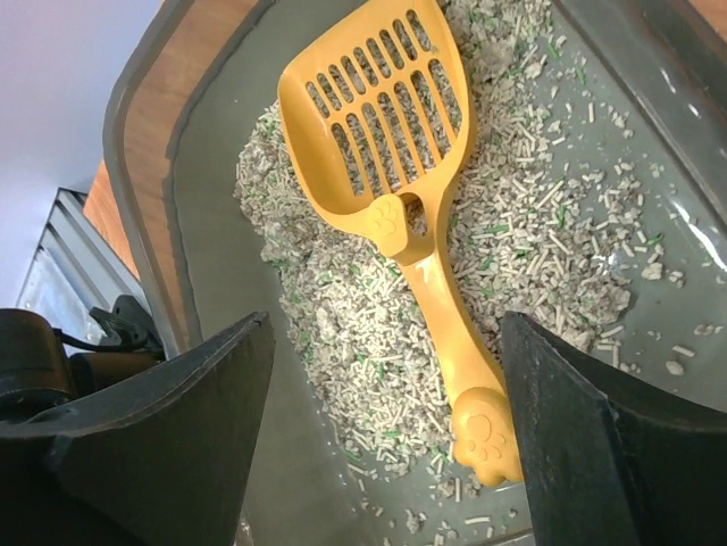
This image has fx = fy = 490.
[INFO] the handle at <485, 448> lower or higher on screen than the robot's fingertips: lower
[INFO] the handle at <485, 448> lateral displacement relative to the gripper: right by 4cm
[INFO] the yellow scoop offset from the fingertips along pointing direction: 16cm
